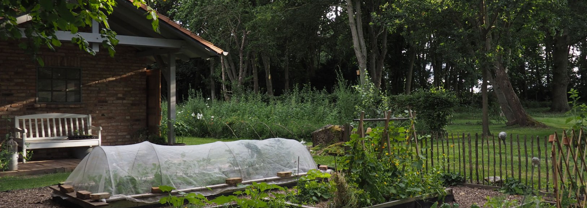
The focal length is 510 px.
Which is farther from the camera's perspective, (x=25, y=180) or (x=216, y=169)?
(x=25, y=180)

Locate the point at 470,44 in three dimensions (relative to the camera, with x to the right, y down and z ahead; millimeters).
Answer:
(6770, -2277, 19096)

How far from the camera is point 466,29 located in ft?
65.0

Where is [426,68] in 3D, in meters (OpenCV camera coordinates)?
(12.37, -3.33, 46.64)

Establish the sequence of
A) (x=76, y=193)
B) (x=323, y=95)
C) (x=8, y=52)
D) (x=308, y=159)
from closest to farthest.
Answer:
(x=76, y=193) → (x=308, y=159) → (x=8, y=52) → (x=323, y=95)

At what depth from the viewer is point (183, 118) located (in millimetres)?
20261

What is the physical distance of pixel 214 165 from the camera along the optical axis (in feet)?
25.2

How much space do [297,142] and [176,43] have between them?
4.50 metres

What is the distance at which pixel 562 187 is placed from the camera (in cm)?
493

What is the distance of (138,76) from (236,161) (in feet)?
21.0

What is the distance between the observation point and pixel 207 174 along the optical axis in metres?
7.53

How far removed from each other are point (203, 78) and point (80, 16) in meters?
31.0

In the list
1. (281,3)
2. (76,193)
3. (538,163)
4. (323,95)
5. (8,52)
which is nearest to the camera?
(538,163)

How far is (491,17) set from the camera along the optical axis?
18.3 m

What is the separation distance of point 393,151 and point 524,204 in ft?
6.44

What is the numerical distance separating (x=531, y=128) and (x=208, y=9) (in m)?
17.8

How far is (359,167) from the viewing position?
20.4 ft

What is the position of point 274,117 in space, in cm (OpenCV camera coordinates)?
(-65, 45, 1742)

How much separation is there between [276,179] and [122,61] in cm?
671

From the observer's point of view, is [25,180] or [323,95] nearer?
[25,180]

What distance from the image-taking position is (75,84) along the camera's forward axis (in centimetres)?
1235

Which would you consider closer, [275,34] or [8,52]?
[8,52]

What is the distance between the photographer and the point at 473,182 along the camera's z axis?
8341mm
